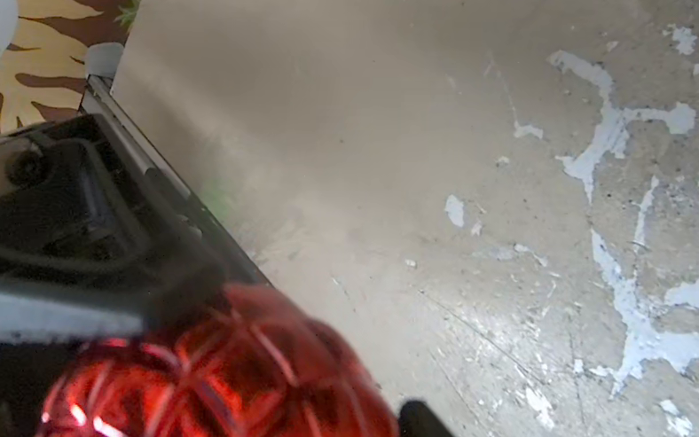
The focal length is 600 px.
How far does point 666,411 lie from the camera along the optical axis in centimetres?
32.5

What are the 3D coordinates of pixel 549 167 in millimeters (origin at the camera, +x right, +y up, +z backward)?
(101, 29, -354)

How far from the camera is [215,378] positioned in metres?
0.077

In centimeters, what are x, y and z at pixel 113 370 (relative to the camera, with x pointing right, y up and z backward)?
(-3.1, -1.9, -7.8)

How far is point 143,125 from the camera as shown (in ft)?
2.011

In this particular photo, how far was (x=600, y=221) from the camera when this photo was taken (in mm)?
339

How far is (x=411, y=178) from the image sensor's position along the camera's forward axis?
0.406m

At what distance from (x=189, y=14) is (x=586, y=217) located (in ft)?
1.320

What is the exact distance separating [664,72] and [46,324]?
0.314 meters

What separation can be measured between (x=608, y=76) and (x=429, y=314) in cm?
15.8

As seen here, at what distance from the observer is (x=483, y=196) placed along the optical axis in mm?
377

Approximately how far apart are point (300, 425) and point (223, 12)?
0.513 m

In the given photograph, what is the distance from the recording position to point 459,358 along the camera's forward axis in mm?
385

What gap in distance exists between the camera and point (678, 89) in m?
0.319

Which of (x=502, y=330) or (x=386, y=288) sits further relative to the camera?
(x=386, y=288)

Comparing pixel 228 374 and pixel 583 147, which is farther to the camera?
pixel 583 147

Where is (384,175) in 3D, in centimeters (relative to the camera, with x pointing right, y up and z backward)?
(2.0, 2.8, -41.8)

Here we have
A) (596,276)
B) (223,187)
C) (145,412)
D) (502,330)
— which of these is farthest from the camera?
(223,187)

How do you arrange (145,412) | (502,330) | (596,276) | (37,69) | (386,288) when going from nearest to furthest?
1. (145,412)
2. (596,276)
3. (502,330)
4. (386,288)
5. (37,69)

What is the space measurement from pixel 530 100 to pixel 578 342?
0.383 ft

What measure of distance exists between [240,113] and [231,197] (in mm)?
68

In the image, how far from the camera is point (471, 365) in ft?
1.247
